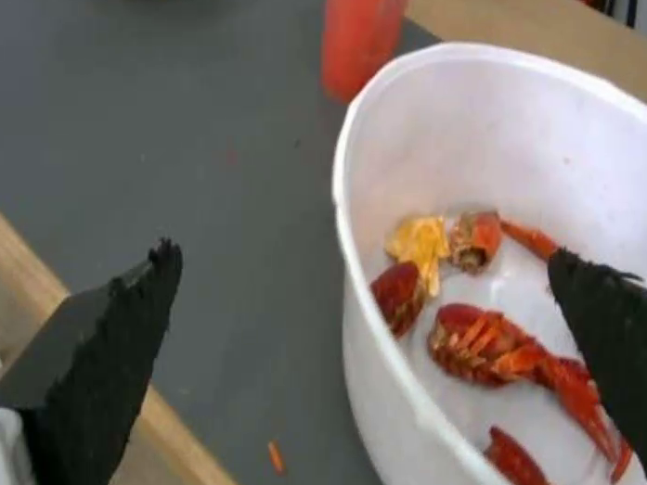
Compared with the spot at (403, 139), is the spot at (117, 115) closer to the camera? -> no
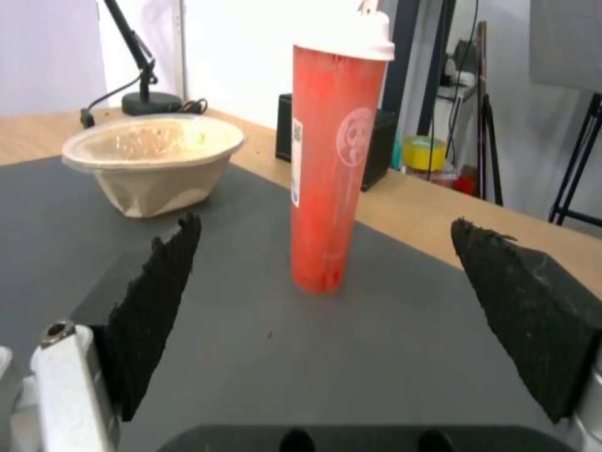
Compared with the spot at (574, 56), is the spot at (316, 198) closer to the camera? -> yes
